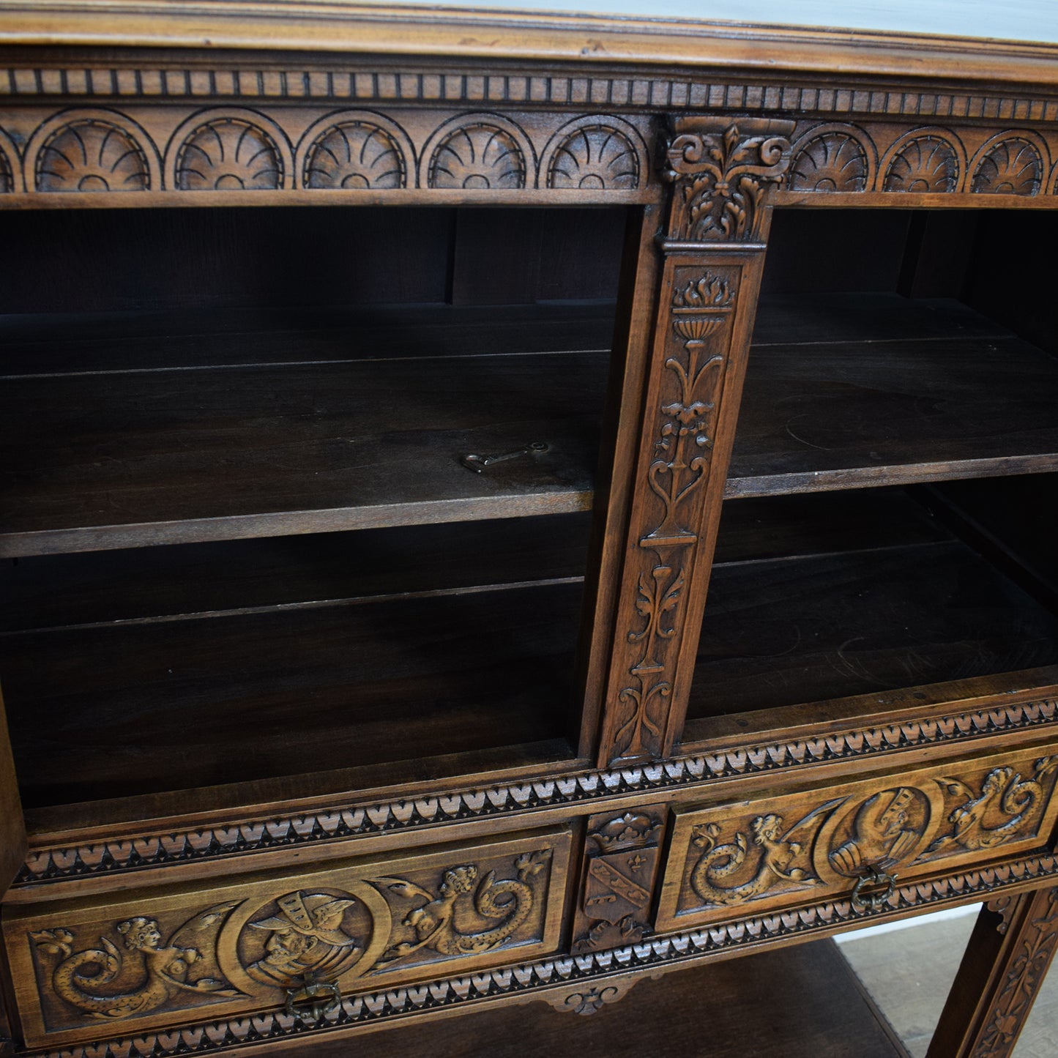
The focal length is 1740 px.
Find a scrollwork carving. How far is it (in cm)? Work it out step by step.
Position in the image: (151, 960)
Opposite edges: (52, 977), (215, 953)
Size in pixels = sqrt((215 - 52)**2 + (977 - 953)**2) = 165 px
Actual size ~ 15.4 cm
Depth = focal length * actual size / size in pixels = 1740 * 15.4 / 165 = 162.4 cm
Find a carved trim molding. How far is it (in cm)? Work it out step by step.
Position in the image: (518, 794)
Opposite edges: (15, 884), (1052, 713)
Size in pixels = sqrt((1052 - 15)**2 + (884 - 713)**2) = 1051 px
Actual size ~ 99.7 cm
Depth = focal length * actual size / size in pixels = 1740 * 99.7 / 1051 = 165.1 cm
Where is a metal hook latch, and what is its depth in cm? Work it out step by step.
Position in the image: (504, 457)
Opposite edges: (463, 465), (548, 446)
Size in pixels = sqrt((548 - 463)**2 + (465 - 446)**2) = 87 px
Actual size ~ 7.7 cm
Depth = focal length * actual size / size in pixels = 1740 * 7.7 / 87 = 154.0 cm
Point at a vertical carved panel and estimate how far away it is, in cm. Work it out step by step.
Position in the image: (690, 420)
Opposite edges: (637, 758), (732, 129)
Size in pixels = sqrt((732 - 637)**2 + (758 - 129)**2) = 636 px
Actual size ~ 54.4 cm
Depth = focal length * actual size / size in pixels = 1740 * 54.4 / 636 = 148.8 cm
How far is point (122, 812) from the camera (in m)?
1.57
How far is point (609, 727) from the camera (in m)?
1.65
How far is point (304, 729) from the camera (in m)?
1.69
